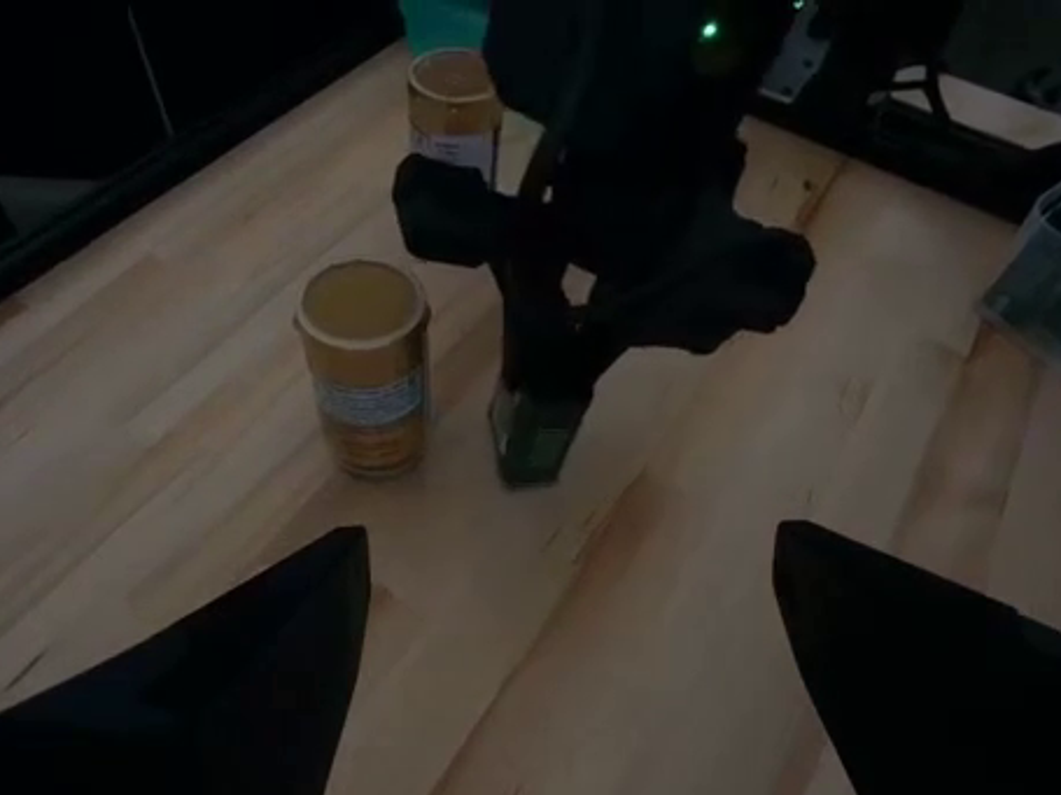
Do you know how wide the tan-lidded jar at (364, 306) is? 0.054 m
From where this photo was taken, how far away is the tan-lidded jar at (364, 306)? 0.341 m
